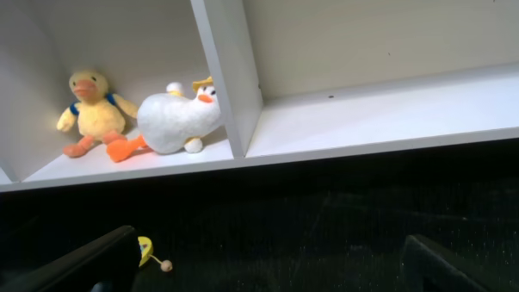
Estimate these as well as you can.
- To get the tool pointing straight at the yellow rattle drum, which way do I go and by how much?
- Left: 15.5 cm, then down: 19.5 cm.
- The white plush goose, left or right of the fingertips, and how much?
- Left: 12.6 cm.
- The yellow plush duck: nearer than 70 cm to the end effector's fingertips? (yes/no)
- Yes.
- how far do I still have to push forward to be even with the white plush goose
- 23.6 cm.
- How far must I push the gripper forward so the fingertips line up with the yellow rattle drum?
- 16.3 cm.
